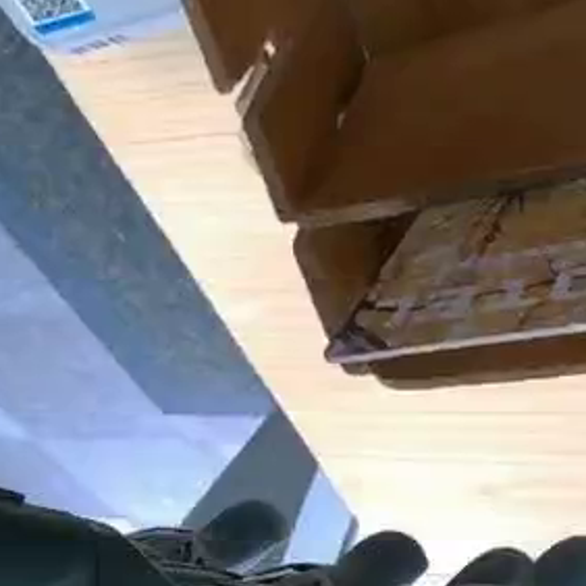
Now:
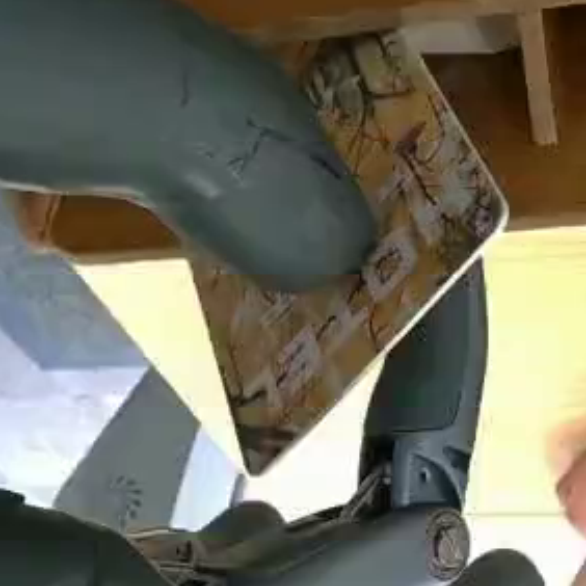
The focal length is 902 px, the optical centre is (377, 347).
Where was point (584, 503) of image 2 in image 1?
out of view
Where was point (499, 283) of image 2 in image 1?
out of view
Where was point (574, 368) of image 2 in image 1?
out of view
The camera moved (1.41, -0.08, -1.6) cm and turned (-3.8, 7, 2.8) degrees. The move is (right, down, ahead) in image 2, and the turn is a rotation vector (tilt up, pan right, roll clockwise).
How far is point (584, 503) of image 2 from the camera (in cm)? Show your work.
In image 1: out of view, so can't triangulate
Estimated depth ≈ 51.4 cm
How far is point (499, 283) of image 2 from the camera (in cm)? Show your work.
In image 1: out of view, so can't triangulate
Estimated depth ≈ 39.9 cm
